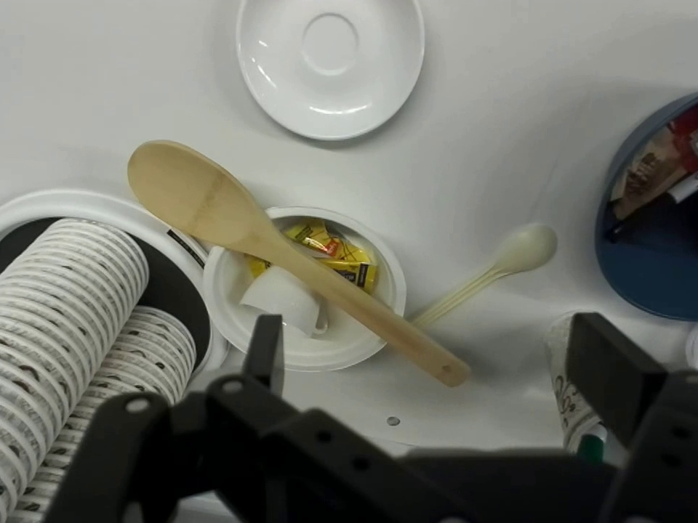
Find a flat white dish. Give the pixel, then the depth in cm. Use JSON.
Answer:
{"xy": [331, 94], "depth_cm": 36.5}

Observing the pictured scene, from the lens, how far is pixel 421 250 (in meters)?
0.438

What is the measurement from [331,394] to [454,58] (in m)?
0.332

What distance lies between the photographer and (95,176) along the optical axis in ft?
1.356

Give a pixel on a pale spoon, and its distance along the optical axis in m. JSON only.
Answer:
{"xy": [526, 248], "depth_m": 0.430}

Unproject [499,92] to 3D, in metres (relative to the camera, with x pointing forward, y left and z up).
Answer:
(0.370, -0.103, 0.116)

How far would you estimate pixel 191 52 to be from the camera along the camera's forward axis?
0.362 metres

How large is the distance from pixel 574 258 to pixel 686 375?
1.097 feet

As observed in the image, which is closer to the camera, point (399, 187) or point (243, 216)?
point (243, 216)

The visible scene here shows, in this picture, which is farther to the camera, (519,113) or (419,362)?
(419,362)

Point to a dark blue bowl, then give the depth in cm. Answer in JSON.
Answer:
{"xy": [630, 254], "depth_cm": 38.5}

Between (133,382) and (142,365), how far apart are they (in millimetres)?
15

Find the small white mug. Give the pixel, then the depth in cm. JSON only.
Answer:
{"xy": [283, 298], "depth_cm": 42.7}

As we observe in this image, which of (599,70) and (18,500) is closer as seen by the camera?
(18,500)

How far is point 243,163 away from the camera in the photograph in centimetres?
40.3

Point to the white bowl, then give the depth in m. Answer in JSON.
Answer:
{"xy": [395, 290], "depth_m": 0.391}

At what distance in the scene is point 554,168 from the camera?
1.303 feet

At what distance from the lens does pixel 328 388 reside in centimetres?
53.0

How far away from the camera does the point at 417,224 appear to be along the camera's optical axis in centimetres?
42.6

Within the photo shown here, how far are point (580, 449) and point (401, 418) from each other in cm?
19.6

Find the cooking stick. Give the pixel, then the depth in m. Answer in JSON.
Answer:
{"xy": [325, 279], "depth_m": 0.378}

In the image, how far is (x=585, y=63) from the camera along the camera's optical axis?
0.358m

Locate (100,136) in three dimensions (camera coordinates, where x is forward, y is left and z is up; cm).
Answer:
(39.6, 18.7, 9.4)
